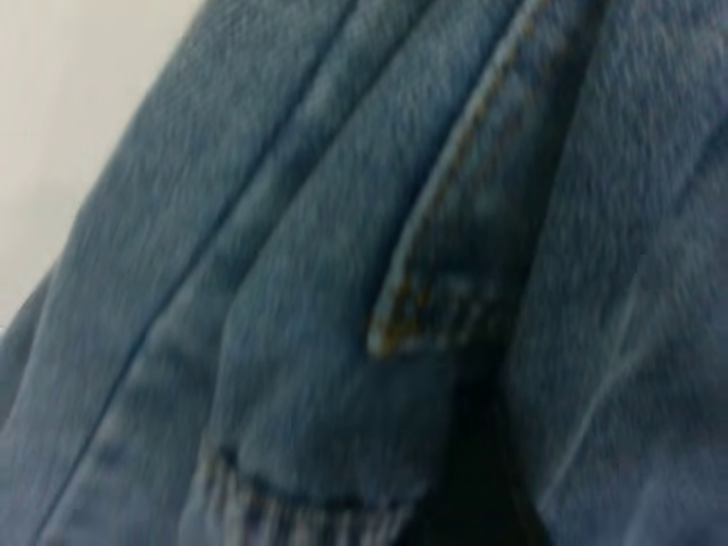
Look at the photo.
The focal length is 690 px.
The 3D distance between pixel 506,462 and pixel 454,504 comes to 13 millimetres.
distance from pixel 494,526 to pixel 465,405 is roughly 25 millimetres
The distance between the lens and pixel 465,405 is 105 millimetres.
